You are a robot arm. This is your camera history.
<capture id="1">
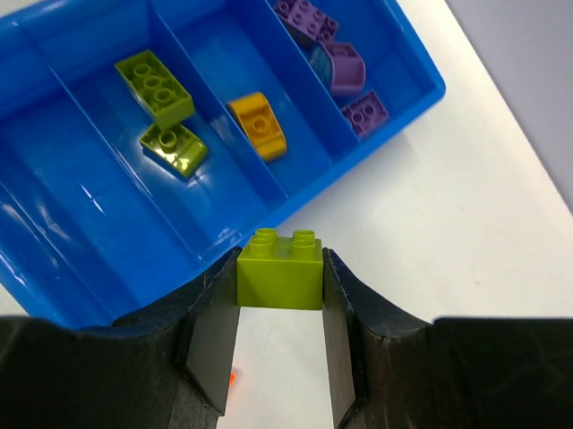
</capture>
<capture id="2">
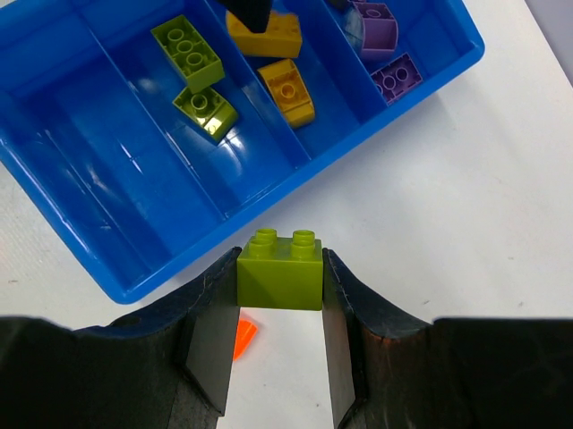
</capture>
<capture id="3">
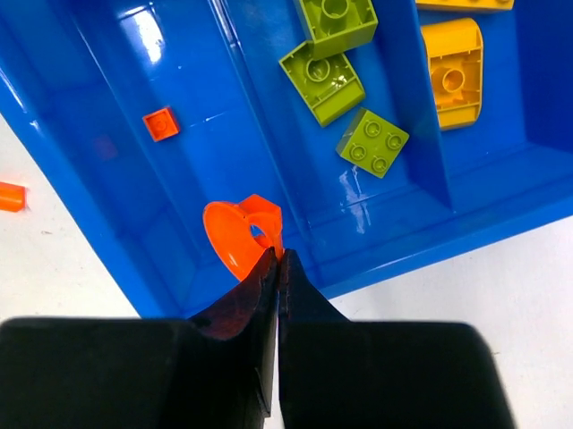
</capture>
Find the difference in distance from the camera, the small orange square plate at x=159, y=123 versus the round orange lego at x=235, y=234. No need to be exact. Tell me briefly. By about 6 cm.
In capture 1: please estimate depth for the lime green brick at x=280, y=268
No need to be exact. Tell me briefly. Maybe 13 cm.
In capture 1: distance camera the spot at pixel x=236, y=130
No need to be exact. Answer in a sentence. I'd say 28 cm.
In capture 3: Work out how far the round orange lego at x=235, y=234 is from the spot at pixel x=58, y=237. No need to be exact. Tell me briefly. Around 17 cm, point to point.
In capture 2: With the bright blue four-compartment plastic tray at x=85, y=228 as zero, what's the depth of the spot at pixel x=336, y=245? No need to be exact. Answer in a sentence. It's 11 cm farther away.
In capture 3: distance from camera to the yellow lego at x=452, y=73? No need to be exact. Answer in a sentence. It's roughly 20 cm from the lens.
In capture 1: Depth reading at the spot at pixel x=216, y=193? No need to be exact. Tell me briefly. Roughly 32 cm from the viewpoint.
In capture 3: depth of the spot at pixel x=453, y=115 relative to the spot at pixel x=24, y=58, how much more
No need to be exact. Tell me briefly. Roughly 6 cm farther from the camera.
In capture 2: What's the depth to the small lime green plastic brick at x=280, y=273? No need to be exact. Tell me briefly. 13 cm.
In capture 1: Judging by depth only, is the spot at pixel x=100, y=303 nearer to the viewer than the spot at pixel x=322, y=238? Yes
